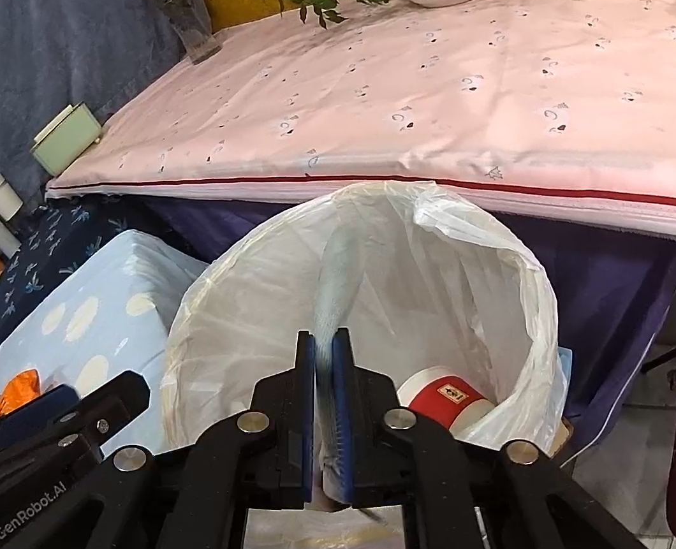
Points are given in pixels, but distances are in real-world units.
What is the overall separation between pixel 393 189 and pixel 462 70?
0.159 m

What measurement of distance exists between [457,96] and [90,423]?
0.327 m

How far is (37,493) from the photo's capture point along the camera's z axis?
0.218 feet

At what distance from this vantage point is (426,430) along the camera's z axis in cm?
7.7

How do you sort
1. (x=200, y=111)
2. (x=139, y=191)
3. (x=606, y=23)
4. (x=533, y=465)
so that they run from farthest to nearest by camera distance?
(x=200, y=111) → (x=139, y=191) → (x=606, y=23) → (x=533, y=465)

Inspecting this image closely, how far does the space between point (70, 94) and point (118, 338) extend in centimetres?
96.4

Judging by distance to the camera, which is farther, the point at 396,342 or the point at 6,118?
the point at 6,118

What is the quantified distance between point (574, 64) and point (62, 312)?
0.623 metres

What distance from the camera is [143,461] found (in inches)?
2.51

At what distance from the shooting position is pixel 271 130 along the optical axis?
37.6 centimetres

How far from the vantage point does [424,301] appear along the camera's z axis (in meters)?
0.349

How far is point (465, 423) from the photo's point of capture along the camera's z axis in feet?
0.996

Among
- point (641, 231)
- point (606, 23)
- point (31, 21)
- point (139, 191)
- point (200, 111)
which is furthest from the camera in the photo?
point (31, 21)

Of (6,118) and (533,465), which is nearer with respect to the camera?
(533,465)

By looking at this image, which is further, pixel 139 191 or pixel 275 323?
pixel 139 191

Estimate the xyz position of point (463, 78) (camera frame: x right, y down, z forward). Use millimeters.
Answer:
(116, -175, 313)

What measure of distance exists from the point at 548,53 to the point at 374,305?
30.2 centimetres

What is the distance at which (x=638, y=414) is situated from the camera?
2.209 feet

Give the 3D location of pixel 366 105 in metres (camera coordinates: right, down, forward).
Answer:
(0.027, -0.155, 0.342)

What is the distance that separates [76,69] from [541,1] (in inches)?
45.27

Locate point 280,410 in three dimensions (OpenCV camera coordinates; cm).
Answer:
(-1.3, 3.2, 8.8)

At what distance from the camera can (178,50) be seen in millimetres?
1073

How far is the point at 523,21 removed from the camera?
1.161ft
